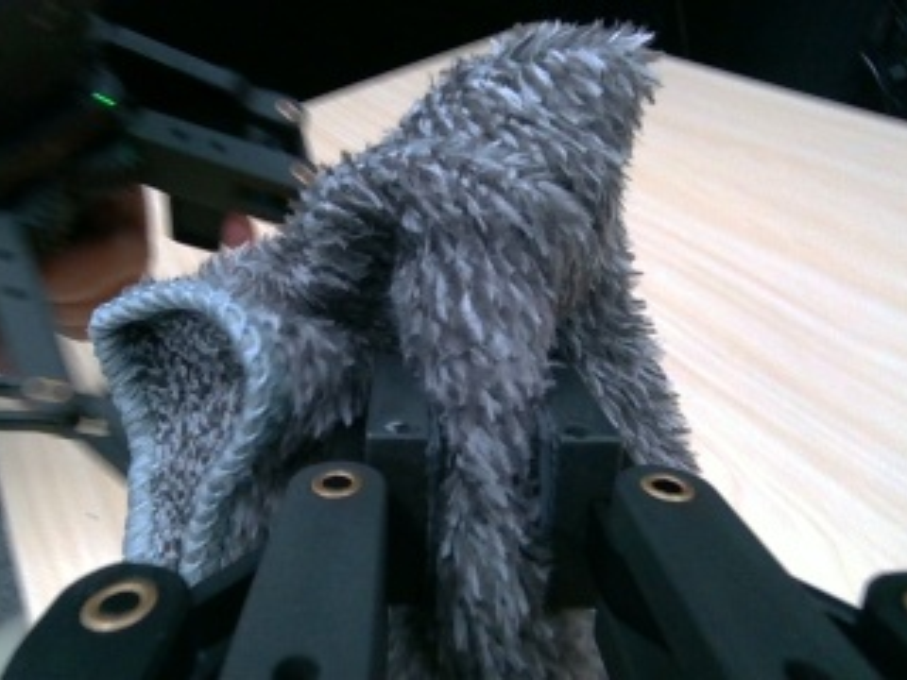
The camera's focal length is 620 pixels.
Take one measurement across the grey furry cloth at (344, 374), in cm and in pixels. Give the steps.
True size ≈ 8.6 cm
Endpoints: (115, 398), (656, 342)
Size in pixels = √((656 - 115)² + (398 - 342)²) = 544 px
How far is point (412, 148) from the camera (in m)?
0.084
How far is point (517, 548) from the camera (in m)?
0.074
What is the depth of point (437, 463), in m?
0.075
